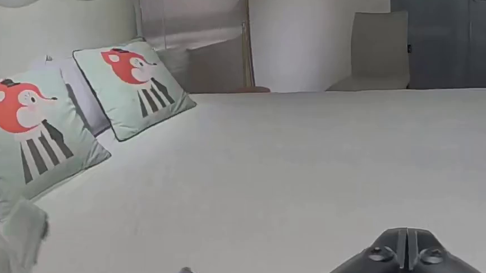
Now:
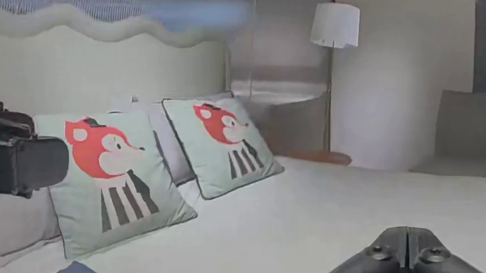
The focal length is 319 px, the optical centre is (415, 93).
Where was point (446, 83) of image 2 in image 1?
[359, 6]
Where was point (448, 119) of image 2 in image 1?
[362, 42]
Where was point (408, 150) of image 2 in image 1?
[331, 80]
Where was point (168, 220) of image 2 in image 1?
[83, 163]
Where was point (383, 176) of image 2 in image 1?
[291, 97]
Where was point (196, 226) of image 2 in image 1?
[109, 165]
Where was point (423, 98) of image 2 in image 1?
[342, 26]
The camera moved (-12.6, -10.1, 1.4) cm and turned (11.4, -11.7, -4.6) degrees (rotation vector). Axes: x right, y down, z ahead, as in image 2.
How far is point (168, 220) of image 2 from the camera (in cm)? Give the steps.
Match in image 1: (83, 163)
Lens distortion: too large to triangulate
Depth by eye ≈ 64.9 cm
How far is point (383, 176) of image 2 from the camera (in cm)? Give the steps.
Match in image 1: (291, 97)
Lens distortion: too large to triangulate
Depth by eye ≈ 130.6 cm
